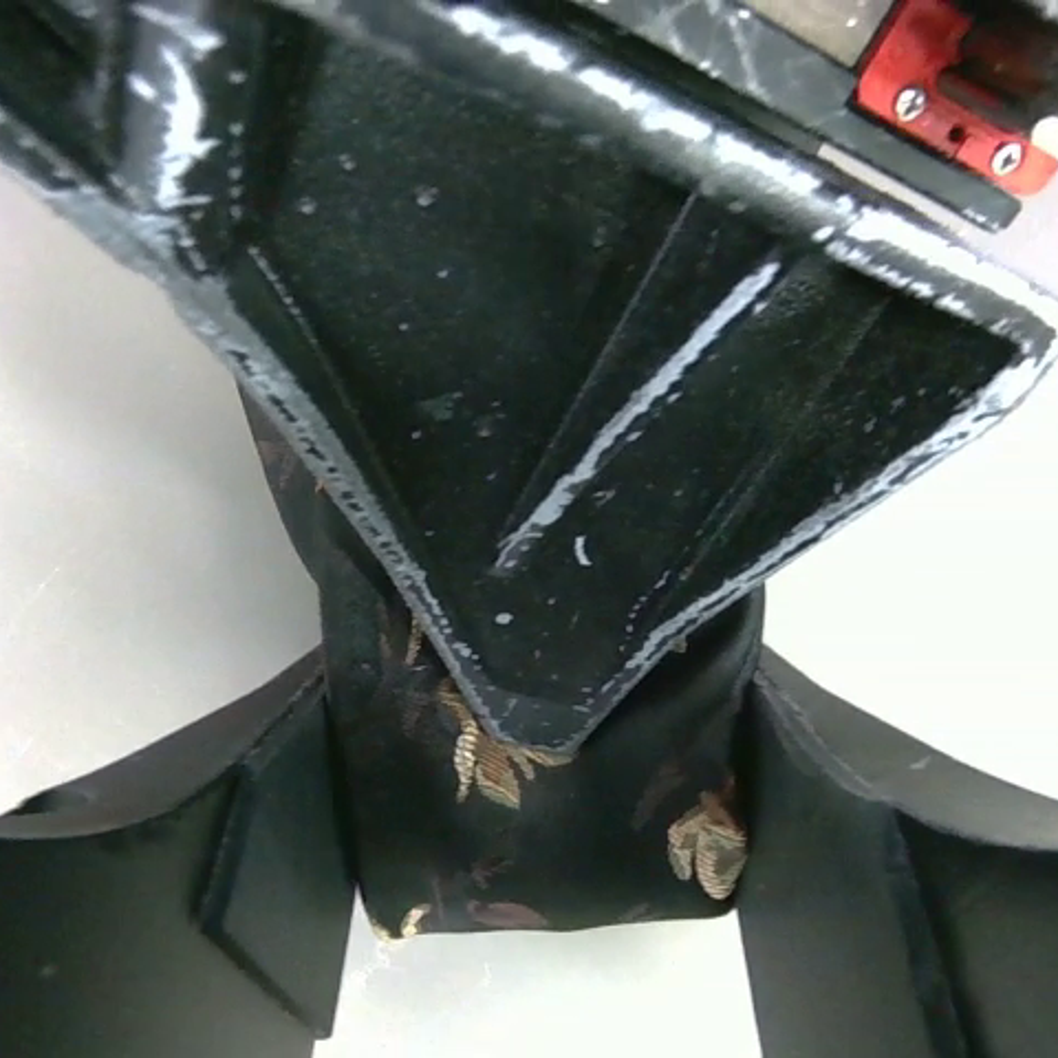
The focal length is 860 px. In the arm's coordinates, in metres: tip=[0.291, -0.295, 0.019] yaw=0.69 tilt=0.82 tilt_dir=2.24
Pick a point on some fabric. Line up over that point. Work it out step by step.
Fabric: at (479, 832)
Going straight down, the gripper lands at: (543, 641)
Offset right in the image ~ -0.010 m
Offset up in the image ~ -0.019 m
Image right, in the arm's axes = (cos(yaw), sin(yaw)) = (cos(0.69), sin(0.69)) = (0.771, 0.637)
Image up, in the arm's axes = (-sin(yaw), cos(yaw)) = (-0.637, 0.771)
Move = offset right * image right + offset up * image up = -0.010 * (0.771, 0.637) + (-0.019) * (-0.637, 0.771) = (0.004, -0.021) m
Target = tip + move = (0.291, -0.295) + (0.004, -0.021) = (0.295, -0.316) m
Length of the move = sqrt(0.004**2 + (-0.021)**2) = 0.021 m
Lined up already (within 0.02 m)? 0.021 >= 0.02, so no
